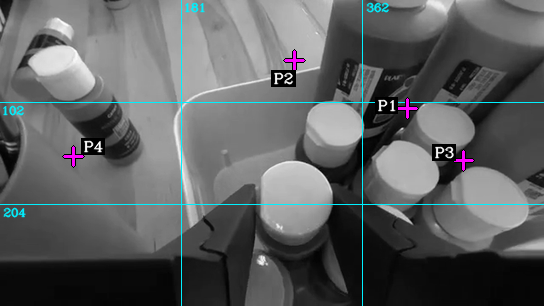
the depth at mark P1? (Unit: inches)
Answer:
6.4 in
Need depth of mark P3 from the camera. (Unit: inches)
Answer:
5.5 in
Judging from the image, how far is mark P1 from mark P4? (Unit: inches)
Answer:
10.4 in
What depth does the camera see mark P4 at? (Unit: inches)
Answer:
9.4 in
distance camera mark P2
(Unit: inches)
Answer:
12.2 in
